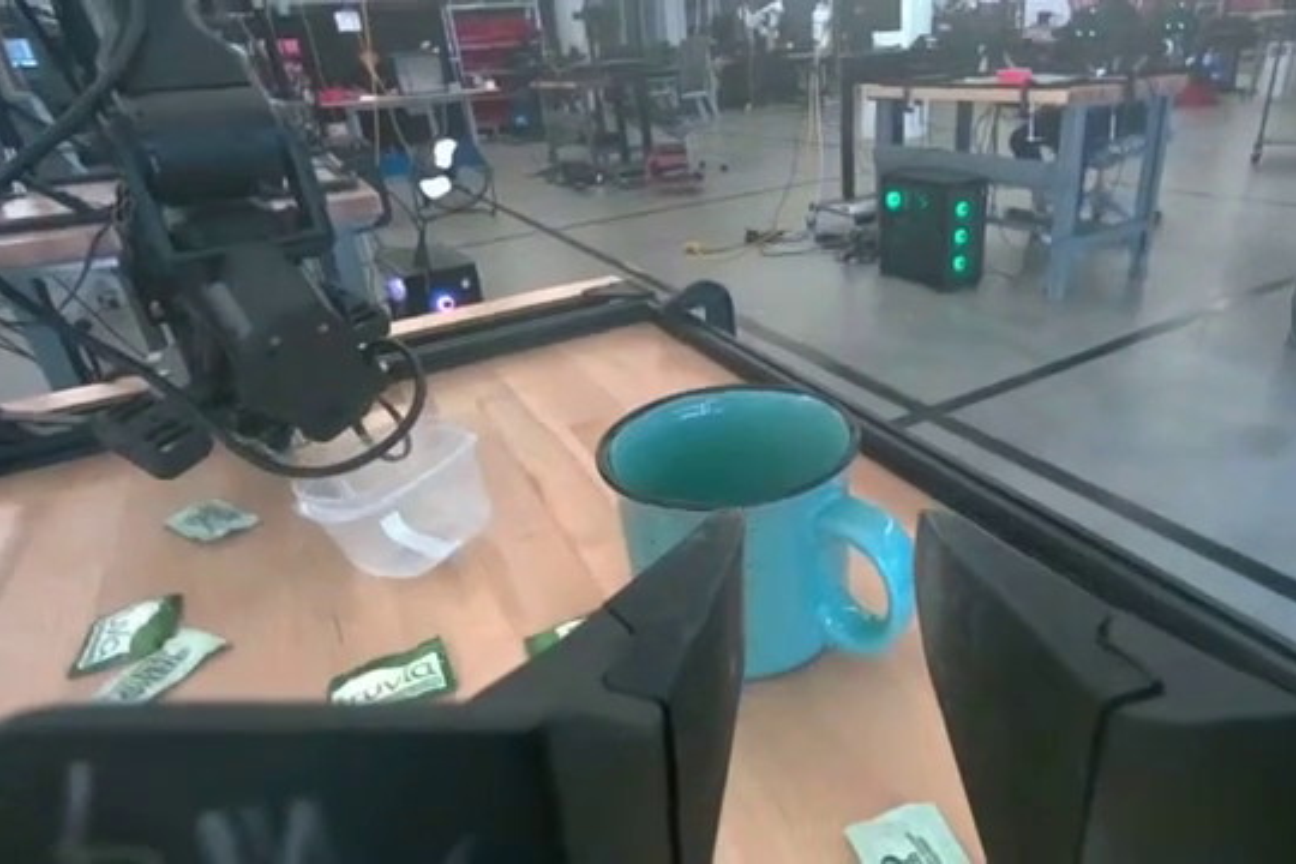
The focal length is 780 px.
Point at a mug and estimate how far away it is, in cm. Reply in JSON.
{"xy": [745, 447], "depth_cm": 38.5}
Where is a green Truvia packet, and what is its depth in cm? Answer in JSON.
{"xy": [130, 632], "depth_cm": 39.1}
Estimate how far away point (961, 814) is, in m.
0.27
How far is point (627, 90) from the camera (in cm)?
507.2
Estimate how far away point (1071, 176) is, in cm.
329.9
